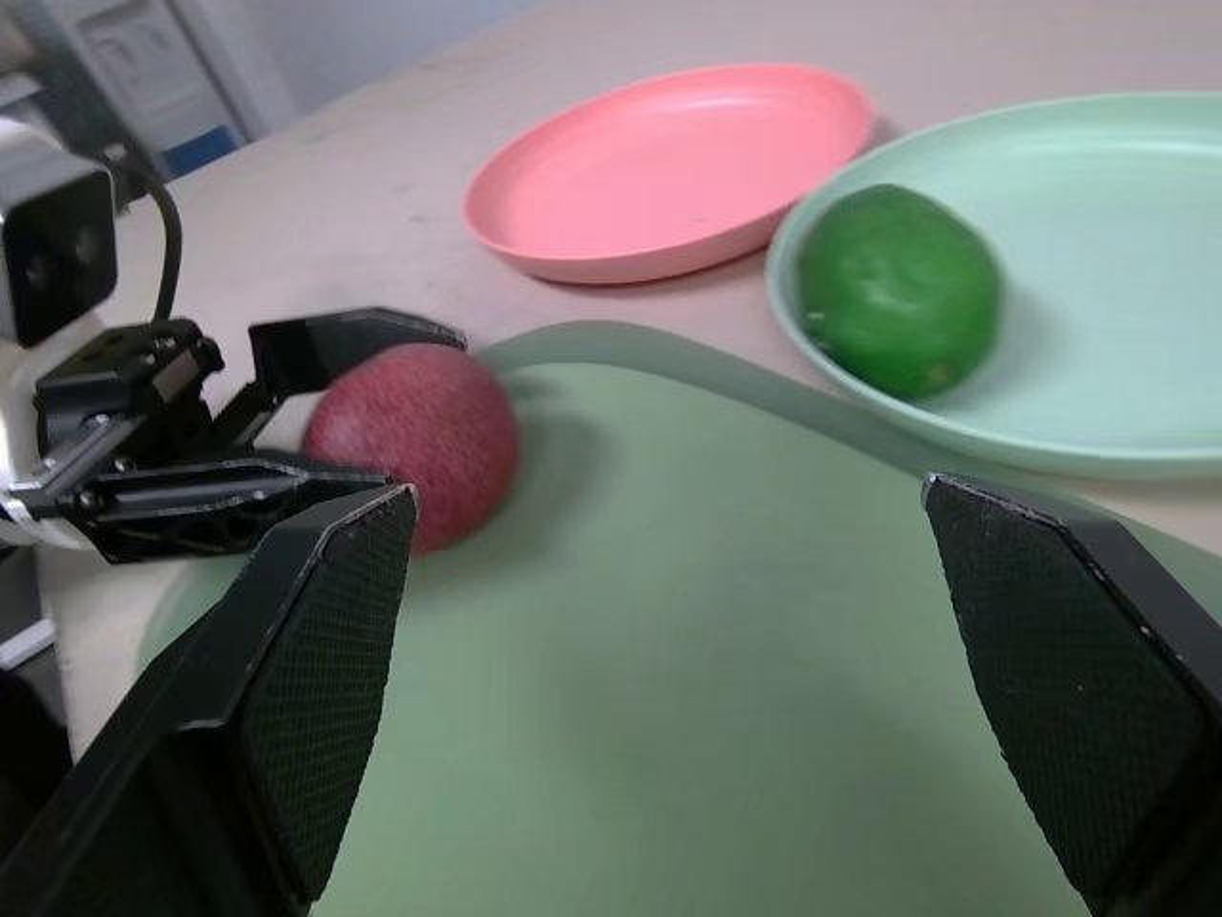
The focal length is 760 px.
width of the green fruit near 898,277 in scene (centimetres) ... 6
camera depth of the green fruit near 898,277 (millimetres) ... 209
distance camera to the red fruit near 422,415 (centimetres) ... 20
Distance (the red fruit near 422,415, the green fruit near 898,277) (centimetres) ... 14
